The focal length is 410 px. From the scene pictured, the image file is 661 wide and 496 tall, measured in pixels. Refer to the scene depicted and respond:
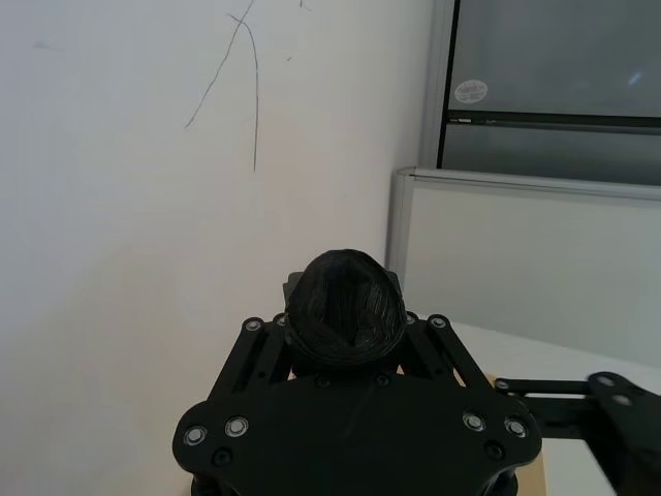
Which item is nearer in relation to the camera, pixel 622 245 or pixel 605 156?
pixel 622 245

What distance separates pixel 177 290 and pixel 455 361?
19.4 cm

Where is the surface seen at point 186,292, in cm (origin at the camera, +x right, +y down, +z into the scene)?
(-9.9, 3.0, 28.0)

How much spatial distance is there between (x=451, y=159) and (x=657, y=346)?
477 mm

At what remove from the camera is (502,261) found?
2.251 ft

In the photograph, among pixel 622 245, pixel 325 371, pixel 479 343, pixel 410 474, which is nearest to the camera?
pixel 410 474

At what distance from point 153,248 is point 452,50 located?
765 millimetres

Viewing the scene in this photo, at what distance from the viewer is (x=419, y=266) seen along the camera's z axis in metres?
0.736

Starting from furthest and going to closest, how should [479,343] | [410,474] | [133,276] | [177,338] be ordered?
[479,343] > [177,338] > [133,276] > [410,474]

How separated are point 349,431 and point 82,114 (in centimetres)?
18.6

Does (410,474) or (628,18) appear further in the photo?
(628,18)

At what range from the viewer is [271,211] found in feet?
1.198

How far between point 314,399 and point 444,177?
2.026ft

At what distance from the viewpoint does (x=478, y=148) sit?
814mm

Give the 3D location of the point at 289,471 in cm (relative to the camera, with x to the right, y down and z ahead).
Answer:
(-1.1, 5.9, 10.6)

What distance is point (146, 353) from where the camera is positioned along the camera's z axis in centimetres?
25.3

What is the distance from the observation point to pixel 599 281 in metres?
0.644

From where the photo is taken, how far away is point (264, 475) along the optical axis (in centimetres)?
10.6

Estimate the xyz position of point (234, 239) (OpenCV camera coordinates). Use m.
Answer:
(-0.074, -0.008, 0.320)

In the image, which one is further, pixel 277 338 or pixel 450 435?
pixel 277 338

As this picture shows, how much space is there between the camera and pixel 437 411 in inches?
4.73

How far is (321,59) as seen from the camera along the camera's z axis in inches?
16.19

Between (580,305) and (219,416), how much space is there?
0.701 m
